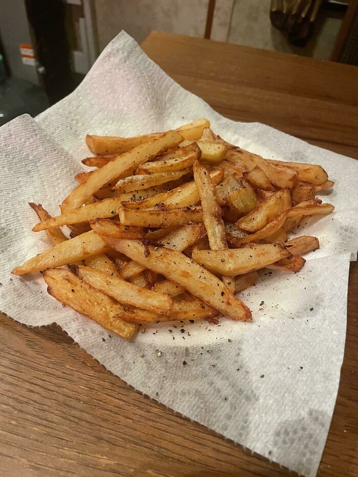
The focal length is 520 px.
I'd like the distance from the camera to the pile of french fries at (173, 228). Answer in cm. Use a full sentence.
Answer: From the lens, the pile of french fries at (173, 228) is about 32.1 cm away.
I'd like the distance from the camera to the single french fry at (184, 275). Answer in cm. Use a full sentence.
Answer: From the lens, the single french fry at (184, 275) is about 29.5 cm away.
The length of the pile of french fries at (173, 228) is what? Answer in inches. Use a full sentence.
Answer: The length of the pile of french fries at (173, 228) is about 8.0 in.
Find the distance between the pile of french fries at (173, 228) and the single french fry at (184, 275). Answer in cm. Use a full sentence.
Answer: Going straight from the pile of french fries at (173, 228) to the single french fry at (184, 275) covers 3.7 cm.
